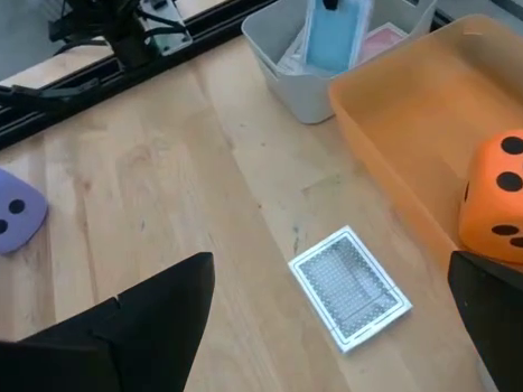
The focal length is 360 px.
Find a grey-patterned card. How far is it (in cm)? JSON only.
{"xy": [349, 287], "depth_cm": 30.2}
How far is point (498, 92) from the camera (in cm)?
38.9
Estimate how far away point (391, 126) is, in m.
0.401
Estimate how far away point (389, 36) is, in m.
0.444
